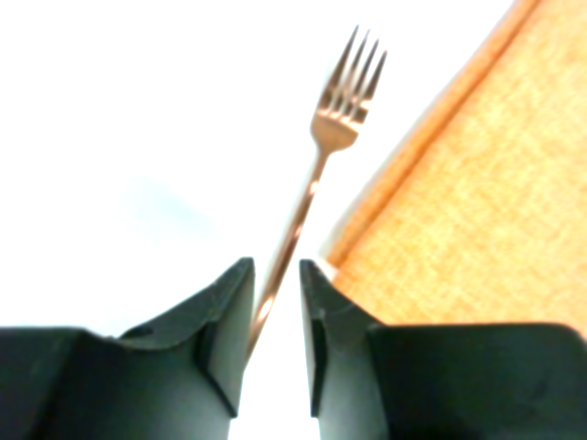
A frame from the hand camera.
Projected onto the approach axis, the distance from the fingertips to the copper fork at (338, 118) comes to 8.0 cm.
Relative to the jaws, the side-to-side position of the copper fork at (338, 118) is 2.9 cm right.
